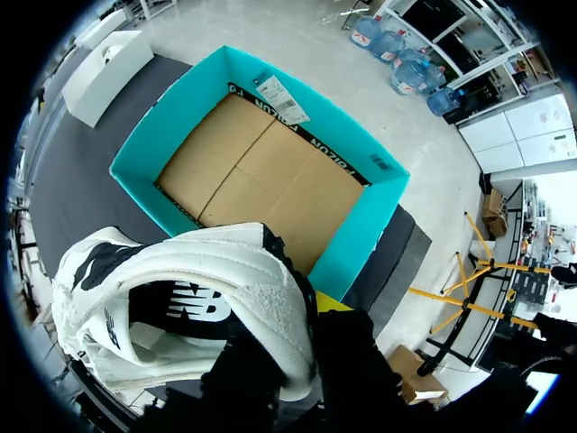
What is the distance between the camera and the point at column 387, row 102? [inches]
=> 53.8 in
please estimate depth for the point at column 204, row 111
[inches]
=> 12.5 in
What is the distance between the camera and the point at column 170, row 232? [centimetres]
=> 19.5 cm
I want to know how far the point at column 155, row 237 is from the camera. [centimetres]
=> 31.8 cm
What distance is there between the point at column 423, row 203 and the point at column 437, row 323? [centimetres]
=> 140.3 cm
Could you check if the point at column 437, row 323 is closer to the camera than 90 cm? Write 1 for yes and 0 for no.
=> 0
